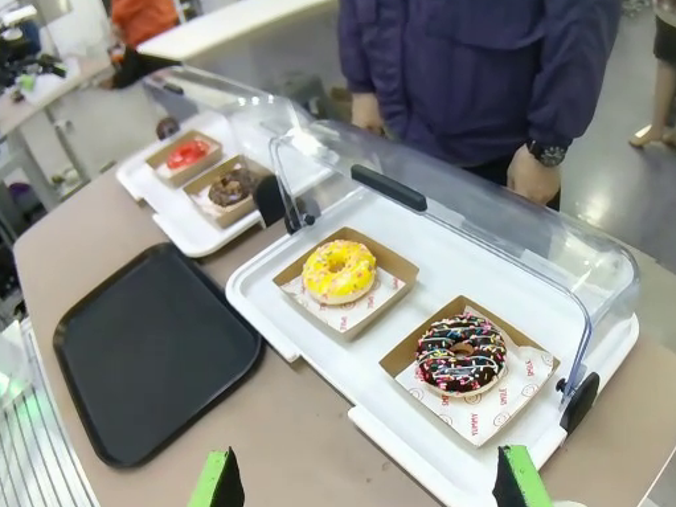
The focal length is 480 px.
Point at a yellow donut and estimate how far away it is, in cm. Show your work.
Pixel: (340, 270)
Endpoints: (302, 272), (376, 272)
Size in the image = 376 - 302 = 74 px
Actual size: about 9.5 cm
Depth = focal length * actual size / size in the image = 480 * 9.5 / 74 = 61.6 cm
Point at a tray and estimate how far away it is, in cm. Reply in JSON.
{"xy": [148, 346], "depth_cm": 59.3}
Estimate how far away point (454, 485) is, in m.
0.405
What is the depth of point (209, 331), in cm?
59.4
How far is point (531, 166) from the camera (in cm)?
74.6
